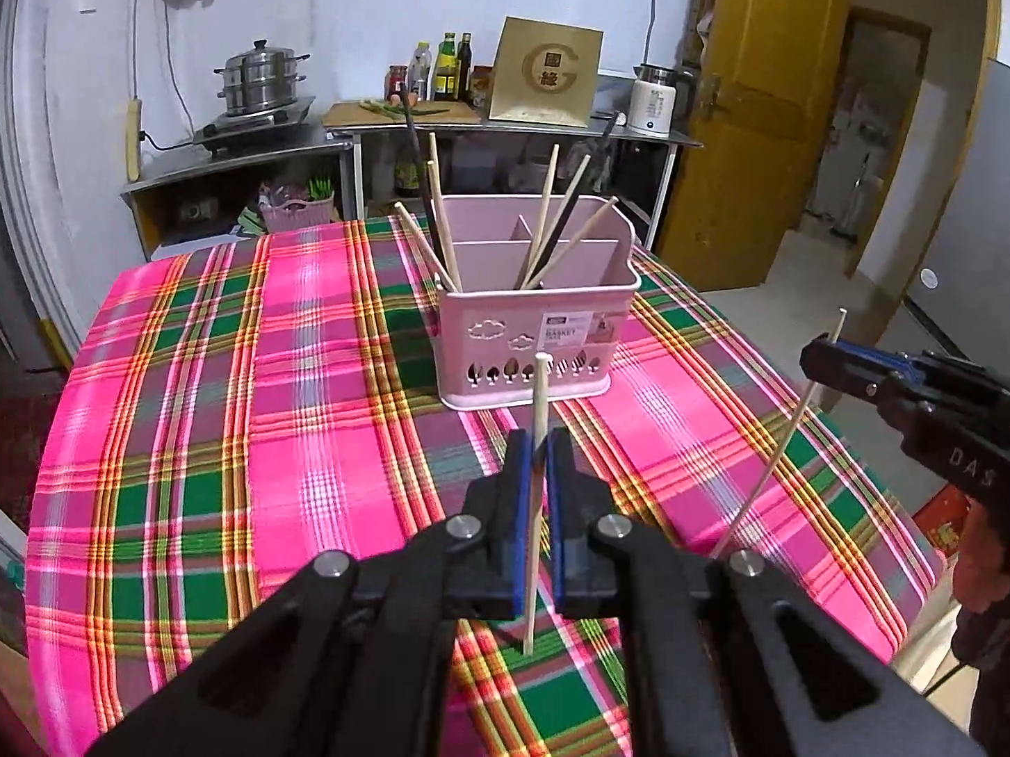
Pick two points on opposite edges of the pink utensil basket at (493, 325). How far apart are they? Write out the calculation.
True size ≈ 13.7 cm
Edges: (438, 303), (630, 303)
Apparent size = 630 - 438 = 192 px
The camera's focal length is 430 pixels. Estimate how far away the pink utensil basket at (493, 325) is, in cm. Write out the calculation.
Distance = focal length × true size / apparent size = 430 × 13.7 / 192 = 30.7 cm
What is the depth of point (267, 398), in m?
0.304
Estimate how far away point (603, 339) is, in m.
0.328
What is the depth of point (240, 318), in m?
0.373
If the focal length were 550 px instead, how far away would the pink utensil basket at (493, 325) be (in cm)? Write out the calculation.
Distance = focal length × true size / apparent size = 550 × 13.7 / 192 = 39.2 cm
